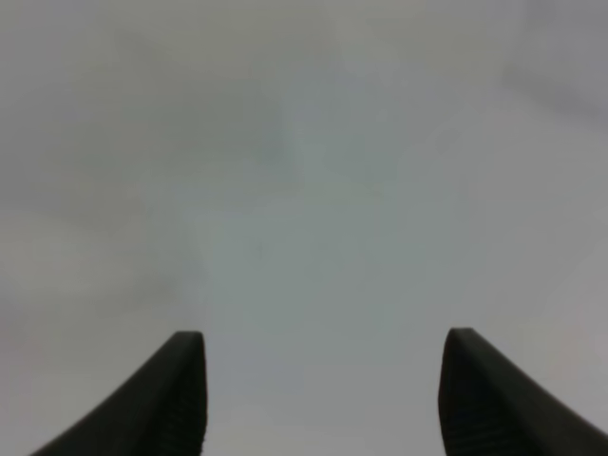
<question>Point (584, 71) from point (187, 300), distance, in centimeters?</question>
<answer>Around 13.8 cm</answer>
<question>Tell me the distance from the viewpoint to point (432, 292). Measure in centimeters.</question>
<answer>Around 16.6 cm</answer>
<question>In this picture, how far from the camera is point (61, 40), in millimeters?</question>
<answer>Around 163 mm</answer>
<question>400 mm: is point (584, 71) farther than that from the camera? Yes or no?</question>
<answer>No</answer>
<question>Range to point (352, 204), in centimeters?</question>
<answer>Around 16.7 cm</answer>
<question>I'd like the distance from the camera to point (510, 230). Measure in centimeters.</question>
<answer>Around 17.1 cm</answer>
